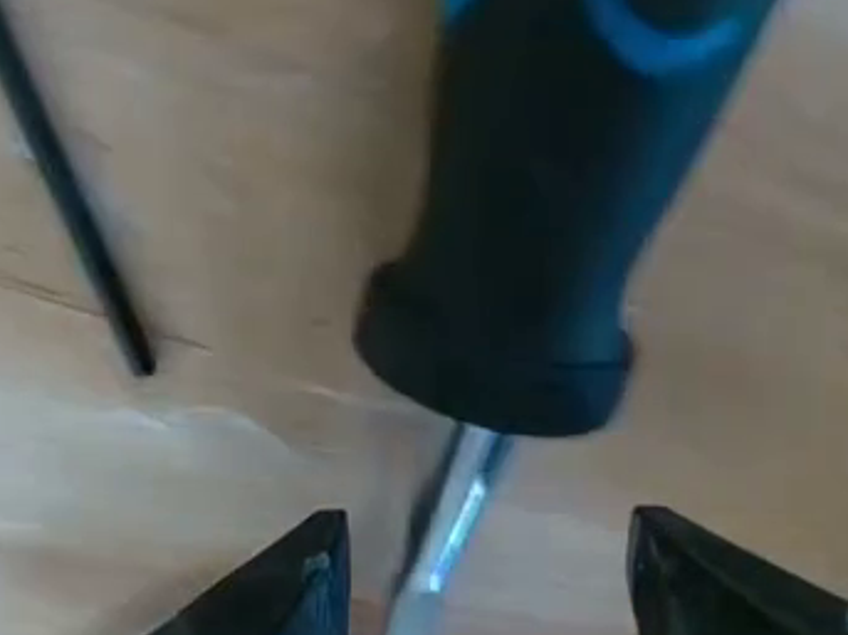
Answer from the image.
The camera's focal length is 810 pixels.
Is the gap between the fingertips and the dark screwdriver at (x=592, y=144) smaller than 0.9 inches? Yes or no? no
